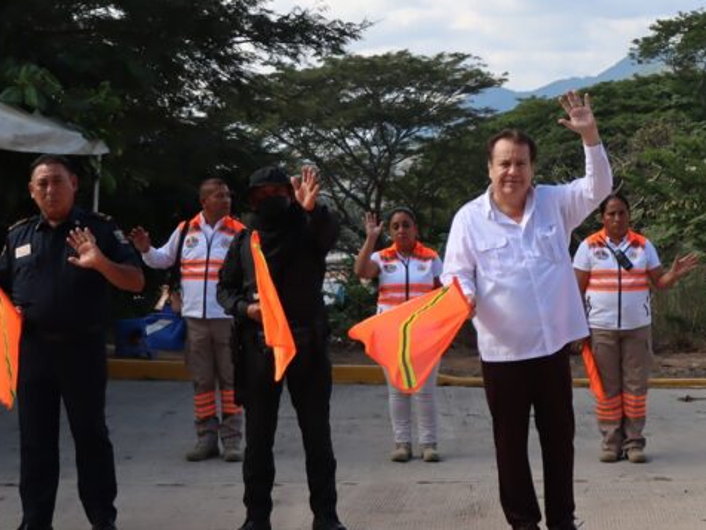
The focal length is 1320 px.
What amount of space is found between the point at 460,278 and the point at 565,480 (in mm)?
1126

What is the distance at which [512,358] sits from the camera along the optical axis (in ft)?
20.0

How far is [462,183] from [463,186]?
3.4 inches

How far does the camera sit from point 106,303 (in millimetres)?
6907

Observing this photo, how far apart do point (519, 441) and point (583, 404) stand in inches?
246

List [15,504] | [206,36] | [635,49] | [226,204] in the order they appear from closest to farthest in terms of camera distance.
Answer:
[15,504], [226,204], [206,36], [635,49]

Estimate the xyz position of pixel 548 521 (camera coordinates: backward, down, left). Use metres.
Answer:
(-6.41, 1.24, -0.95)

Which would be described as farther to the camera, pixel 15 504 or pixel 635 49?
pixel 635 49

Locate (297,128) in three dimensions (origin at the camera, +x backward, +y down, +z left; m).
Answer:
(-30.65, -3.15, 1.26)

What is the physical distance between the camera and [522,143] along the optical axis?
241 inches

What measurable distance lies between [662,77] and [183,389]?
2809 centimetres

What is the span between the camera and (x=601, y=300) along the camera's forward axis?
919cm

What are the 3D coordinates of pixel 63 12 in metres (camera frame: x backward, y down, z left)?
(-14.36, -2.69, 3.06)

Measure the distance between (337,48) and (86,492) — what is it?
12.6 meters

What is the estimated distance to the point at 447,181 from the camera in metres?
32.3

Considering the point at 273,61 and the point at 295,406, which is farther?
the point at 273,61

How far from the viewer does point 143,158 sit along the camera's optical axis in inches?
632

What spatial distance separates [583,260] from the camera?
933 cm

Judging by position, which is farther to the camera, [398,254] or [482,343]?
[398,254]

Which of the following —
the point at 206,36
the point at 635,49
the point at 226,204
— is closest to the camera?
the point at 226,204

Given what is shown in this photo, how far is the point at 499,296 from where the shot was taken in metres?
6.11

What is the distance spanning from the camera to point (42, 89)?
1126 cm

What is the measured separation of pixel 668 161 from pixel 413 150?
11.0m
